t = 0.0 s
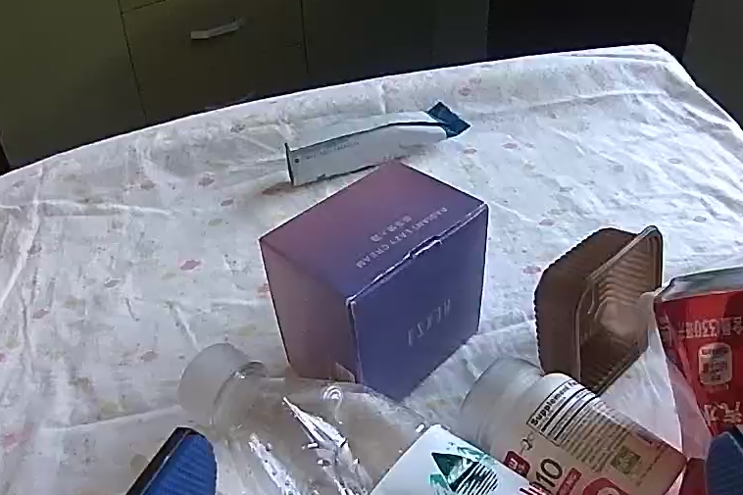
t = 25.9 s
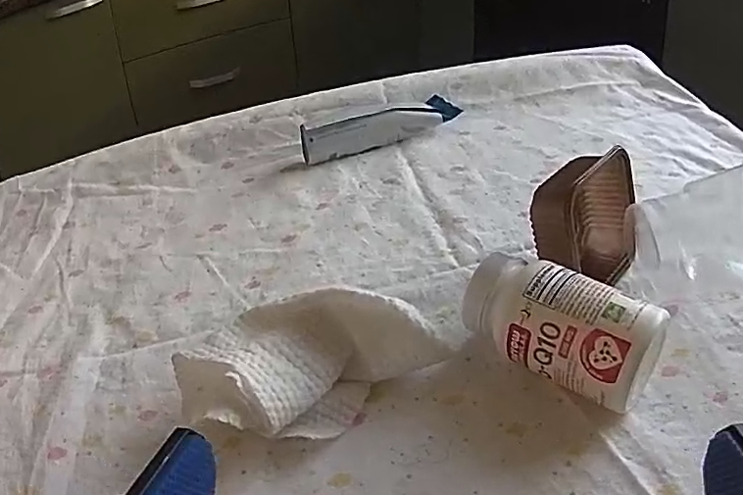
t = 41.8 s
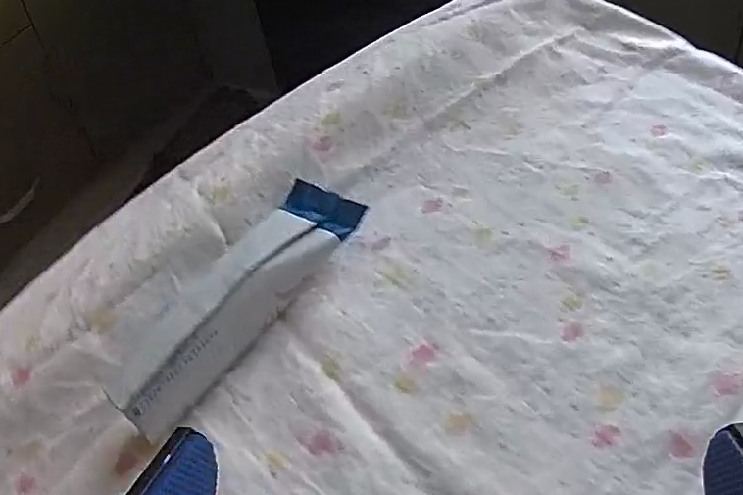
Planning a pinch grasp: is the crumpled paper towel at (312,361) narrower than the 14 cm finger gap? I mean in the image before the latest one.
yes
